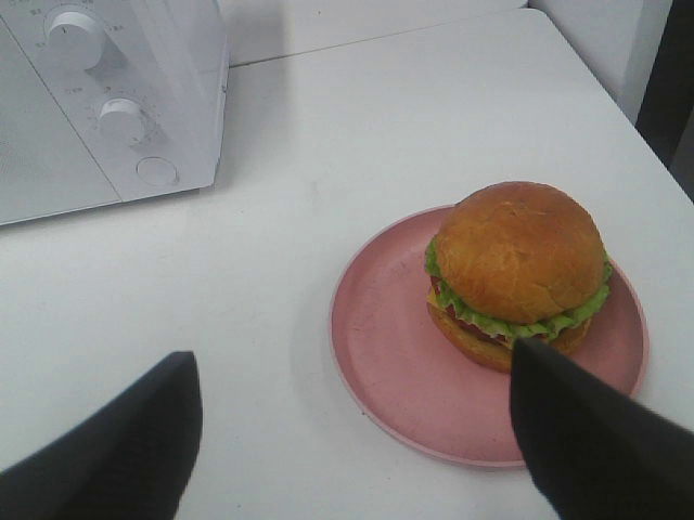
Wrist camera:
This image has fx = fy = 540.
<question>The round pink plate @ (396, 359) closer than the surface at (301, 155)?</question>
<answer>yes</answer>
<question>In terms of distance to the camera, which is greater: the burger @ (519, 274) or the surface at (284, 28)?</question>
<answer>the surface at (284, 28)</answer>
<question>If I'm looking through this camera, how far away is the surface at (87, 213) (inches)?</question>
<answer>21.3 in</answer>
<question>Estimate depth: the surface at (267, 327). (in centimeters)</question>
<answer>42.3 cm</answer>
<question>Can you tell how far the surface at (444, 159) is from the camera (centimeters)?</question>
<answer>53.0 cm</answer>
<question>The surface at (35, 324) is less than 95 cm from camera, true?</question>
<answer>yes</answer>
